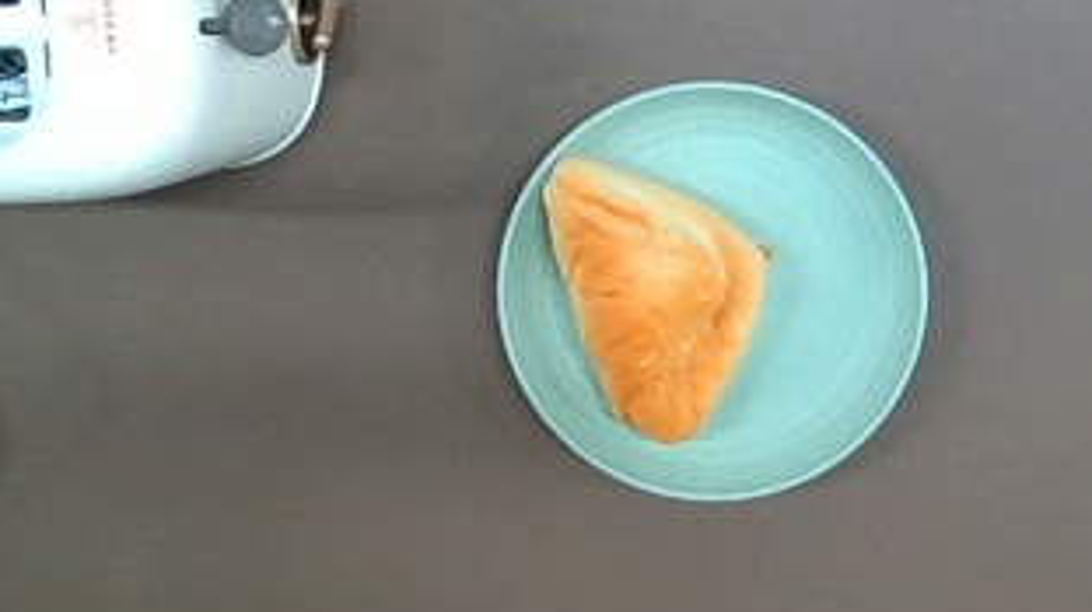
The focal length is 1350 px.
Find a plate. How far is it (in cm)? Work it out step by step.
Pixel: (855, 393)
Edges: (561, 141), (863, 443)
Apparent size = sqrt((863 - 561)^2 + (443 - 141)^2) = 427 px
Physical size ≈ 20.0 cm
Depth = focal length * physical size / apparent size = 1350 * 20.0 / 427 = 63.2 cm
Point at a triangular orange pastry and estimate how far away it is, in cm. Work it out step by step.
Pixel: (656, 295)
Edges: (557, 261), (745, 355)
Apparent size = sqrt((745 - 557)^2 + (355 - 261)^2) = 210 px
Physical size ≈ 9.7 cm
Depth = focal length * physical size / apparent size = 1350 * 9.7 / 210 = 62.4 cm
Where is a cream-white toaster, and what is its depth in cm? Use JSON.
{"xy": [141, 96], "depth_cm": 47.8}
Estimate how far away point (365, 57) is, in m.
0.632
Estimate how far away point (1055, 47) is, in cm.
62.2
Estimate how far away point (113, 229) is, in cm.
64.9
